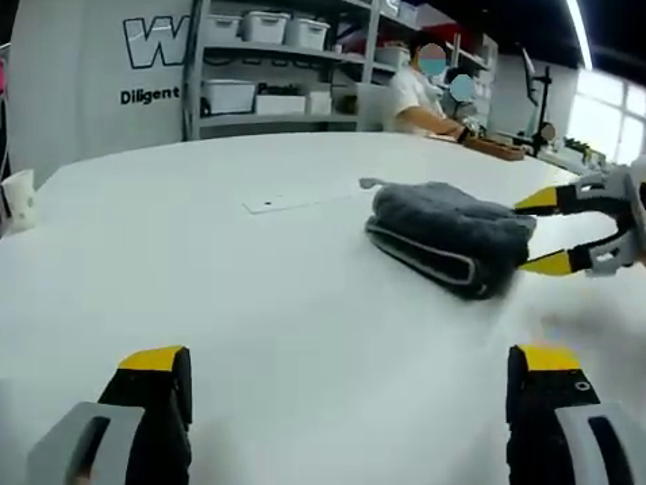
Measured in 3D, the distance from pixel 208,265 to pixel 241,373 is 13.3 cm.
In this image, the depth of pixel 208,265 is roughly 27.1 cm.
Along the viewing axis, pixel 111,162 lies beyond pixel 453,283 by 34.4 cm.
Looking at pixel 234,410 and pixel 350,347, the one further back is pixel 350,347.
